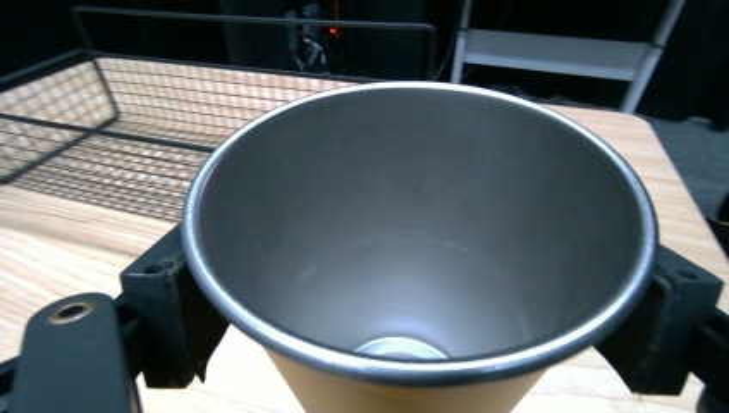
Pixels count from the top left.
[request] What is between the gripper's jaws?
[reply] A metal cup.
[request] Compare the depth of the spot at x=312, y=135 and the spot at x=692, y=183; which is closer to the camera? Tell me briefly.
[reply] Pretty sure it's the spot at x=312, y=135.
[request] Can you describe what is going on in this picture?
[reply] A metal cup with a grey inside and a tan outside sits between two black gripper jaws, above a light wood-grain table. A black wire basket rests on the table behind it. The background is dark, with a pale metal frame and a small red light.
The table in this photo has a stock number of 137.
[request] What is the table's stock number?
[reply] 137.
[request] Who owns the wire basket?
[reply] The photo can't tell me that.
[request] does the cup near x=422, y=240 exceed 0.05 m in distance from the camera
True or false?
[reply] True.
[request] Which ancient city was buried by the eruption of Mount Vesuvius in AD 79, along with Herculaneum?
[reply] Pompeii.
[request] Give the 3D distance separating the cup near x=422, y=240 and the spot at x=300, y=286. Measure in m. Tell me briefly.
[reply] 0.043 m or so.
